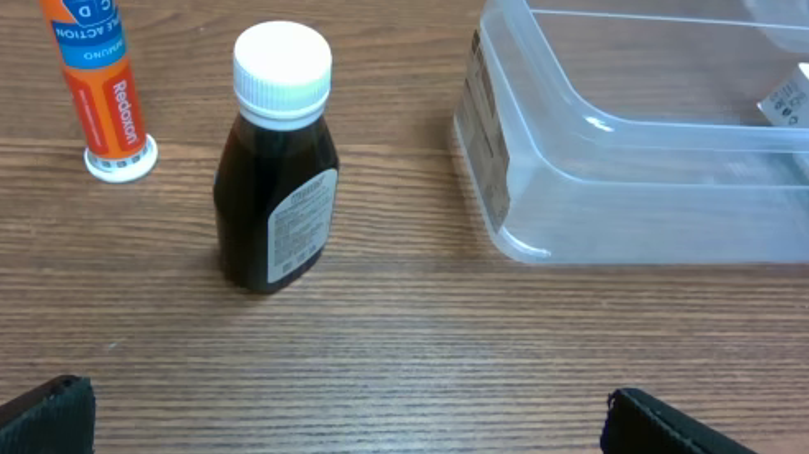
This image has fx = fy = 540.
If I flick the orange tube sideways toward whichever left-or-right border of the image is closest, does it go right or left?
Answer:
left
One statement says the orange tube is right of the image centre; another says it is left. Which should be accepted, the second or the first?
Answer:
the second
If you covered the left half of this photo with your hand, would most of the white cap at pixel (281, 55) still be visible?
Answer:
no
